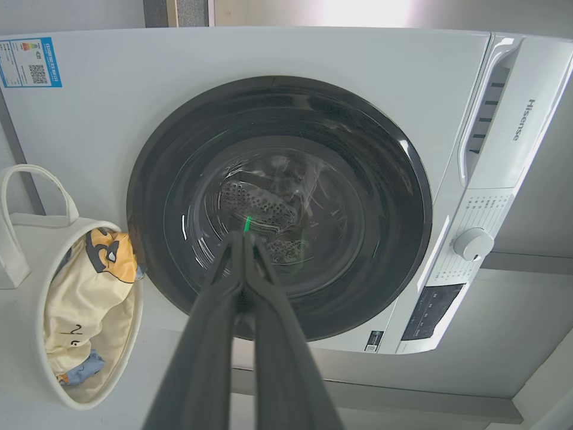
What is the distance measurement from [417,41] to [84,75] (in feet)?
1.492

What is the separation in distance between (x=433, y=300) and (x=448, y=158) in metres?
0.285

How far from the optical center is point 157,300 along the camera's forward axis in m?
0.612

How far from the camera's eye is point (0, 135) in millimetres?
426

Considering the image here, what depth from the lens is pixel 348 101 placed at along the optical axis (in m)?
0.385

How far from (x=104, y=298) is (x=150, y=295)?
0.177 m

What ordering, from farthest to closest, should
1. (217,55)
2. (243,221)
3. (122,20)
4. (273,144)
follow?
(122,20) → (243,221) → (273,144) → (217,55)

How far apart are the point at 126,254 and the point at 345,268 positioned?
0.392 meters

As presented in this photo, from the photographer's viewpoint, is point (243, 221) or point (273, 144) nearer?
point (273, 144)

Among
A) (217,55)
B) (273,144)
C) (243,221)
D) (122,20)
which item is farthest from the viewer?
(122,20)

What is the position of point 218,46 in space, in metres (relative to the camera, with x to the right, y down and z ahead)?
(-0.089, -0.223, 0.373)

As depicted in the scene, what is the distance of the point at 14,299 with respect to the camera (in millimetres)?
313

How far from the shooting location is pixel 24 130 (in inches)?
16.82

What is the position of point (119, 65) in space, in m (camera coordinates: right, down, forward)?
(-0.236, -0.211, 0.382)

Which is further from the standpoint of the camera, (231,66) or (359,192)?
(359,192)

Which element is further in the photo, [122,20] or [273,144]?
[122,20]

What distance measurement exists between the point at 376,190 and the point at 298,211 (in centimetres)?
13.9

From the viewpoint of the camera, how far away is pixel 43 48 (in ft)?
1.208

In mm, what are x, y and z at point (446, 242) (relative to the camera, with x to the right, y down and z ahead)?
(264, 46, 520)

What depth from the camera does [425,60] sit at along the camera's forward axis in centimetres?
38.1

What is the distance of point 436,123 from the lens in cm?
41.9

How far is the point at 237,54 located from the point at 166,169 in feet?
0.635

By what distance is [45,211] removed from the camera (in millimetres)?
521
